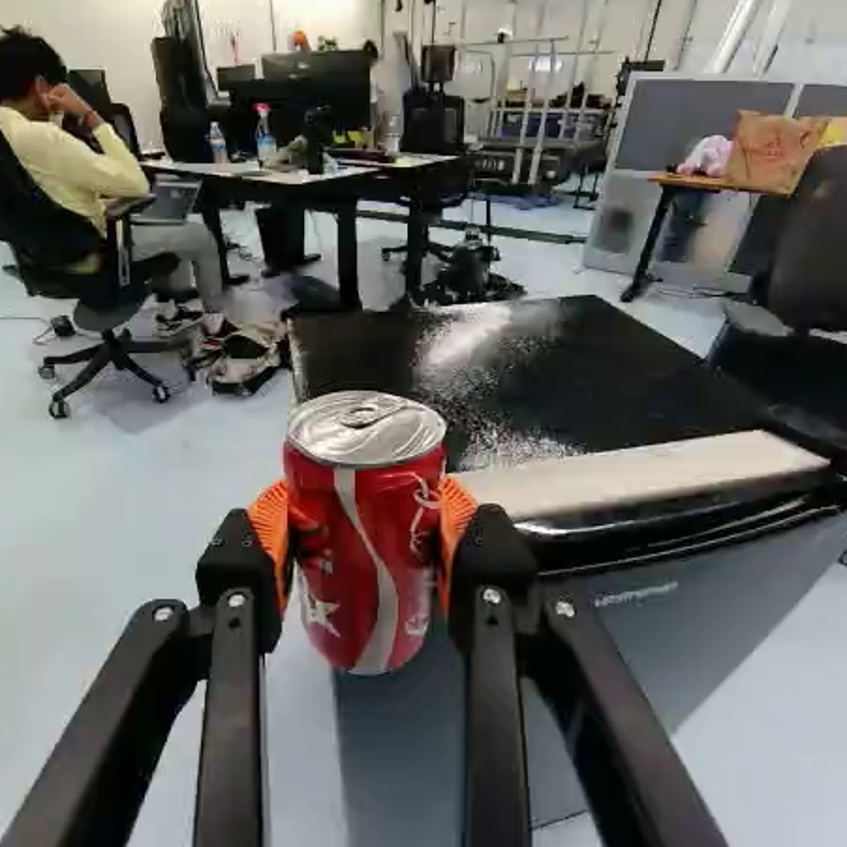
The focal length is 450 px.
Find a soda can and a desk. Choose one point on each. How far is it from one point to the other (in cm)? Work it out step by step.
Soda can: pixel (361, 568), depth ≈ 15.9 cm
Desk: pixel (293, 183), depth ≈ 173.4 cm
Difference across the image ≈ 99.5 cm
Depth difference = 173.4 - 15.9 = 157.5 cm
Total distance = sqrt(difference across the image^2 + depth difference^2) = sqrt(99.5^2 + 157.5^2) = 186.3 cm
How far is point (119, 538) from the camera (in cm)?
130.0
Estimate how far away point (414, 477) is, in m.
0.151
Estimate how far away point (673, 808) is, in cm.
7.8
